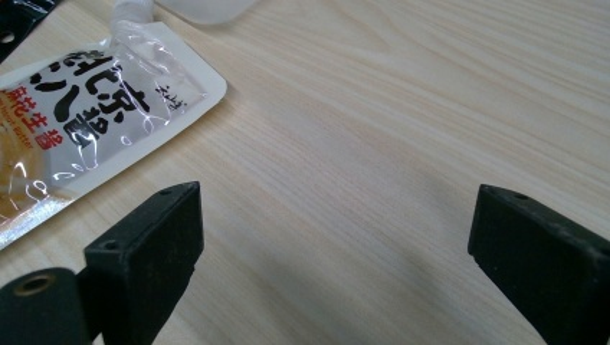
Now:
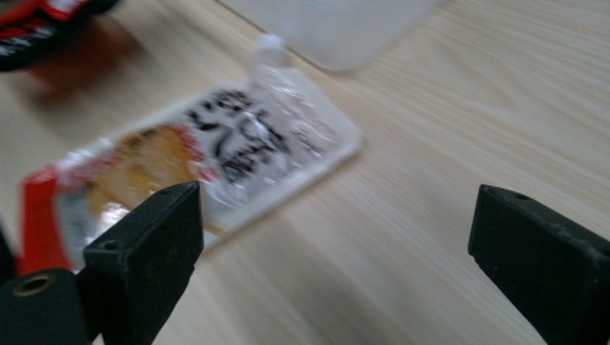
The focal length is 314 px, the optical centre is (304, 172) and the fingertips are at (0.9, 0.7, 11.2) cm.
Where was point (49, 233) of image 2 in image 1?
out of view
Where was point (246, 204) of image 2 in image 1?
[97, 167]
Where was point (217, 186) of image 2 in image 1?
[60, 150]
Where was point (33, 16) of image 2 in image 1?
out of view
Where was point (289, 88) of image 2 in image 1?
[152, 43]
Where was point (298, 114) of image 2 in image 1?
[162, 70]
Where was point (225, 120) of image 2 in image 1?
[71, 78]
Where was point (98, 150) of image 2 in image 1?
out of view
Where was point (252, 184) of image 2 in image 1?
[103, 145]
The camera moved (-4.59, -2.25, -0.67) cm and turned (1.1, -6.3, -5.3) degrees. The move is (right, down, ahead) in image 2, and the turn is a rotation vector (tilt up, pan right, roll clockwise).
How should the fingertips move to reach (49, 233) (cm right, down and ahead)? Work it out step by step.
In image 1: out of view, so can't triangulate
Estimated depth ≈ 14.3 cm
Right of the camera ≈ -11.8 cm
Down from the camera ≈ 2.8 cm
From the fingertips = (right, down, depth) - fingertips = (-11.8, 2.8, 14.3) - (0.9, 0.7, 11.2) = (-12.7, 2.1, 3.1) cm
Is that point where the fingertips would close? no
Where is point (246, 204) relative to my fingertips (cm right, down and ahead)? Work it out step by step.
In image 1: (97, 167)
Lens distortion: small
Without the rotation = (97, 167) rotated by (-1.1, 6.3, 5.3) degrees = (144, 157)
Parallax in x = 144 - 246 = -102 px
Pixels from centre = 144 - 304 = -160 px
Depth = (focal length × move right - pixels from centre × move ahead) / parallax = (314 × (-4.59) - (-160) × (-0.67)) / (-102) = (-1441.26 - 107.2) / (-102) = -1548.46 / (-102) = 15.2 cm
Right of the camera = (x - centre x) × depth / focal length = (246 - 304) × 15.2 / 314 = -2.8 cm
Down from the camera = (y - centre y) × depth / focal length = (204 - 172) × 15.2 / 314 = 1.5 cm
From the fingertips = (right, down, depth) - fingertips = (-2.8, 1.5, 15.2) - (0.9, 0.7, 11.2) = (-3.7, 0.8, 4.0) cm
Is that point where the fingertips would close? no
